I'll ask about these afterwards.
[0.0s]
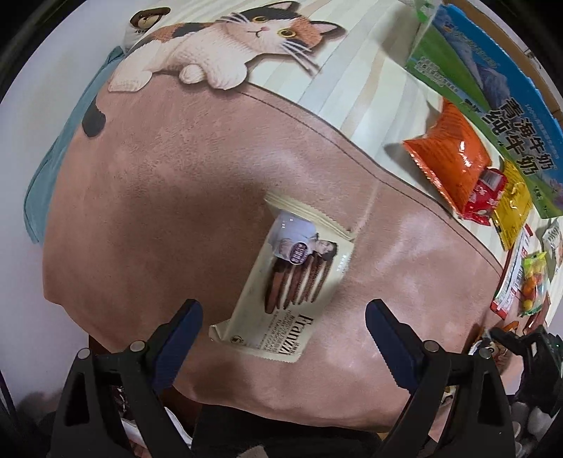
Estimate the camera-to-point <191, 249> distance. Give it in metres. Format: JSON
{"estimate_m": 0.138}

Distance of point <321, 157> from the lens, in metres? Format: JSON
{"estimate_m": 0.139}

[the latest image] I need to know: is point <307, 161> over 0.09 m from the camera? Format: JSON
{"estimate": true}

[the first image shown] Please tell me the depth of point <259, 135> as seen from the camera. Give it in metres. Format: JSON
{"estimate_m": 0.135}

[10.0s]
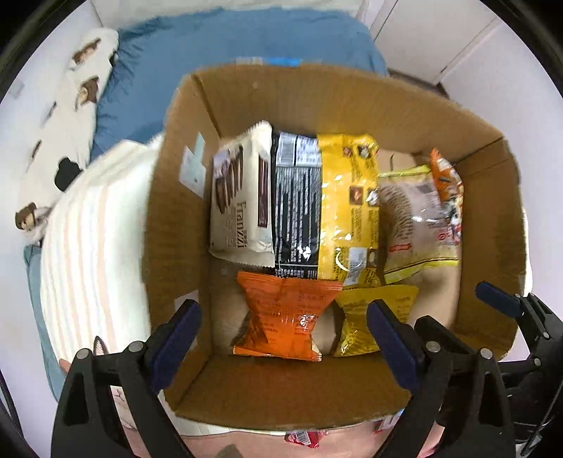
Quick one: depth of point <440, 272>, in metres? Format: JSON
{"estimate_m": 0.208}

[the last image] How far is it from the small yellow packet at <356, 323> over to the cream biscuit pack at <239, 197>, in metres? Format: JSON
{"estimate_m": 0.152}

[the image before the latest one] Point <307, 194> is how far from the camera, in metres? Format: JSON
{"estimate_m": 0.139}

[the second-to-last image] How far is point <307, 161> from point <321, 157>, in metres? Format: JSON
{"estimate_m": 0.011}

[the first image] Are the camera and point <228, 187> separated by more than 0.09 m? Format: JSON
{"estimate": true}

